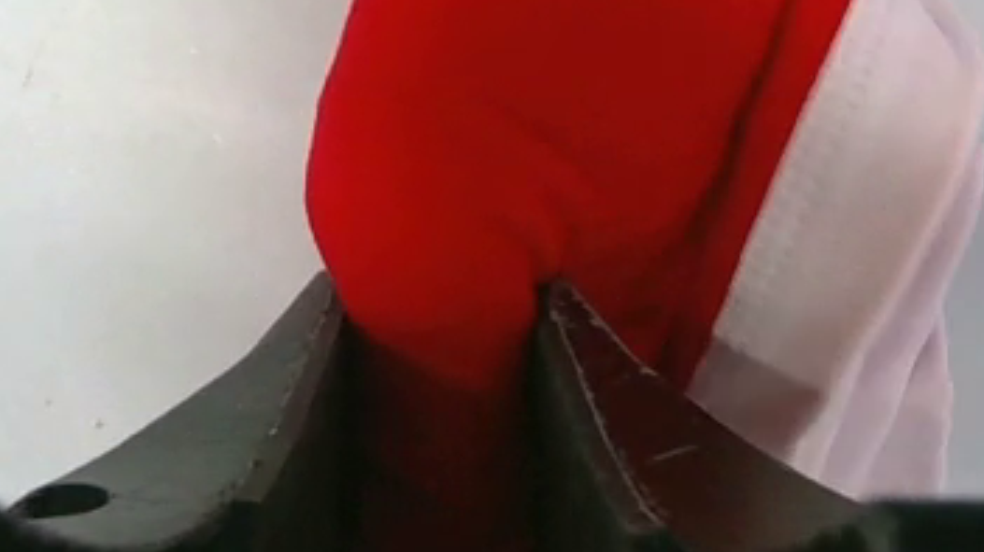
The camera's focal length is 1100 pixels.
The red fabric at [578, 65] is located 4.0 centimeters from the end effector's fingertips.
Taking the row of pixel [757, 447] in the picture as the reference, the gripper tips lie above it.
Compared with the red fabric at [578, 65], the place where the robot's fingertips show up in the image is lower.
